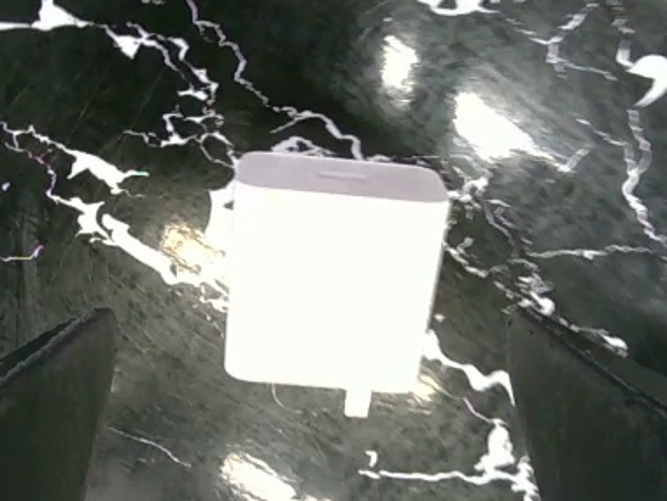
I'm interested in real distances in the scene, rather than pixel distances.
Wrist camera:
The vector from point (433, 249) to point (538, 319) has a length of 4.1 centimeters.
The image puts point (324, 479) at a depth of 23.9 centimeters.
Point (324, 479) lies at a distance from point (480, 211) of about 10.9 centimeters.
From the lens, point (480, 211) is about 20.0 centimeters away.
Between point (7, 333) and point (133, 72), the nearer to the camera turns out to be point (133, 72).
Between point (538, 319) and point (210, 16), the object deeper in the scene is point (210, 16).
